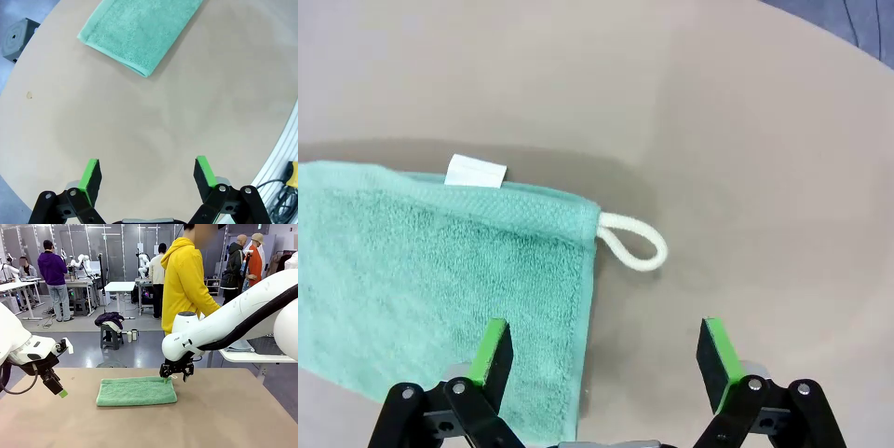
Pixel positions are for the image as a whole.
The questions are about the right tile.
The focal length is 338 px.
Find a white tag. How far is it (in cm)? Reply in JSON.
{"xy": [476, 171], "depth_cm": 16.3}
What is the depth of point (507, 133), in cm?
15.9
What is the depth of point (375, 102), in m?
0.155
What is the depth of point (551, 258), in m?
0.167
